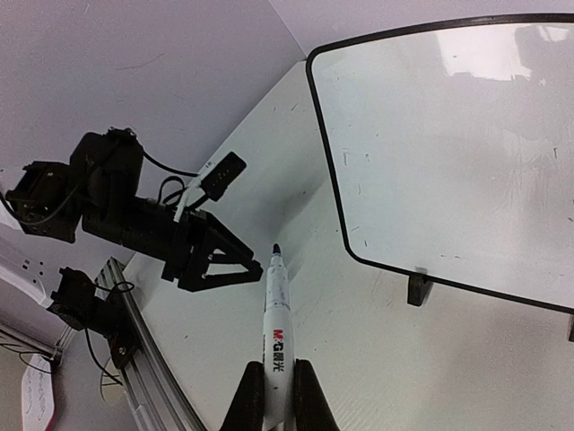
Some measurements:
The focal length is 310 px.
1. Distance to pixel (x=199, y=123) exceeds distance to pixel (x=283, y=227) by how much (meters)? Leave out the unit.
0.275
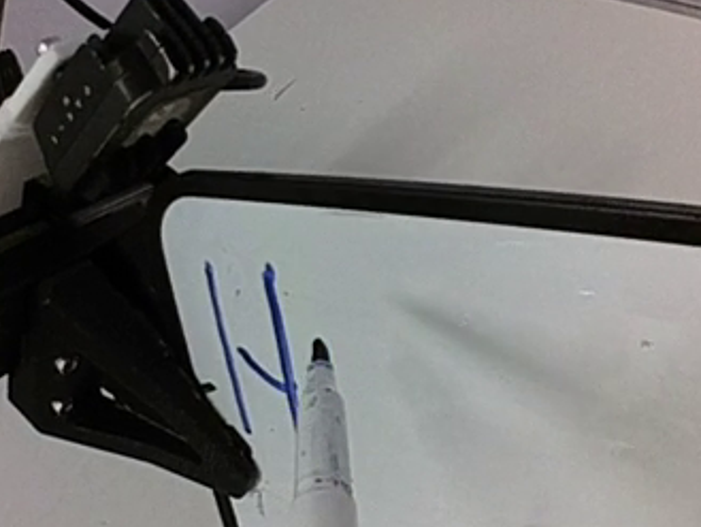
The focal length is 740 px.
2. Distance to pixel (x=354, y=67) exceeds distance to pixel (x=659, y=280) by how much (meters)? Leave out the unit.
0.455
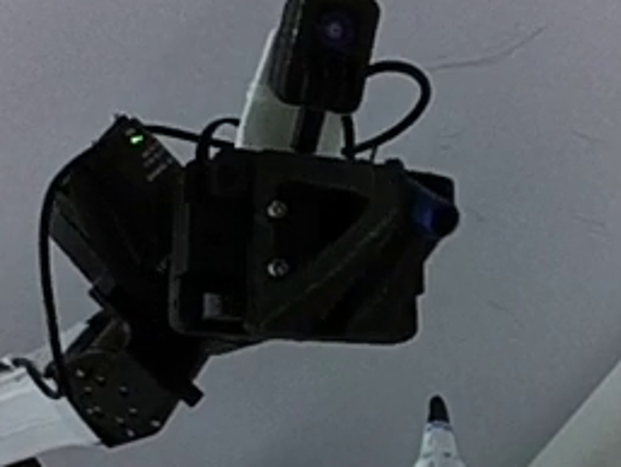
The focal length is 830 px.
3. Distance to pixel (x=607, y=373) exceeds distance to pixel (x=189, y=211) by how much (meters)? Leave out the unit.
0.424
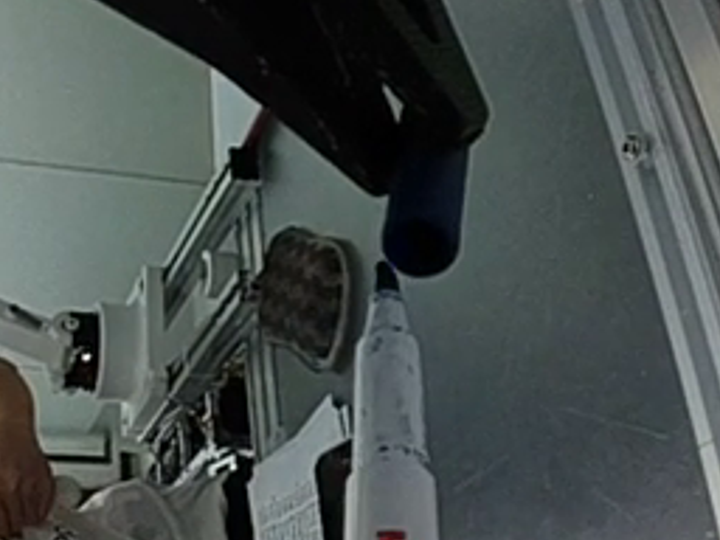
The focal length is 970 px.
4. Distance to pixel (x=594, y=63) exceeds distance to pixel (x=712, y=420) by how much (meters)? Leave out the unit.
0.076
